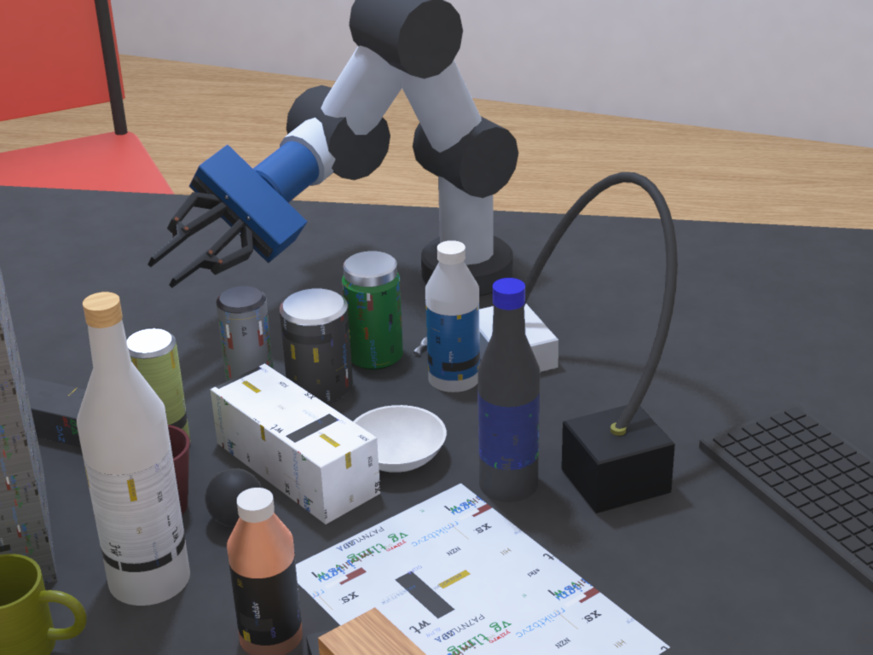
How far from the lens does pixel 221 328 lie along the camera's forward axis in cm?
150.2

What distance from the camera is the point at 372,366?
5.267ft

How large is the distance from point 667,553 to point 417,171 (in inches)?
107.71

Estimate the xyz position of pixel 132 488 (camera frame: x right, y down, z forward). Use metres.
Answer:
(-0.263, 0.139, 1.220)

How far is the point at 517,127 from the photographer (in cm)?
422.0

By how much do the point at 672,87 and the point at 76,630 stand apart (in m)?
3.26

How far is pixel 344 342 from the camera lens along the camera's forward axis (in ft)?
5.03

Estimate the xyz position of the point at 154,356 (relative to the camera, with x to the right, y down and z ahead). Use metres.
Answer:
(-0.282, 0.029, 1.408)

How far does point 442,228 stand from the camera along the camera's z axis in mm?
1742

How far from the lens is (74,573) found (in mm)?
1329

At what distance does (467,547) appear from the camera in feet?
4.42

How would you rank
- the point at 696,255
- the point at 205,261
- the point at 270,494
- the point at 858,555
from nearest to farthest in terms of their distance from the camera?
the point at 270,494 → the point at 858,555 → the point at 205,261 → the point at 696,255

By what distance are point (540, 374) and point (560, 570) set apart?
332 millimetres

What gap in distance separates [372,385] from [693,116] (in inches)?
110.82

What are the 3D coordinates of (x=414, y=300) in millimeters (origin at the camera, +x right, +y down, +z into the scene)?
(-27, -33, 1746)

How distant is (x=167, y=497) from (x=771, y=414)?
646 millimetres

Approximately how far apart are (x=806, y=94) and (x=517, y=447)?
2.94 meters

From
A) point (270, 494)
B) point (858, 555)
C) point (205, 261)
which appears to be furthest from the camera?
point (205, 261)

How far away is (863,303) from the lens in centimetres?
171.3

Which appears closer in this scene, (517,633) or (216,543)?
(517,633)

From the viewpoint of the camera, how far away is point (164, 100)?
4.47m

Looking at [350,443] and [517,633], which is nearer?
[517,633]
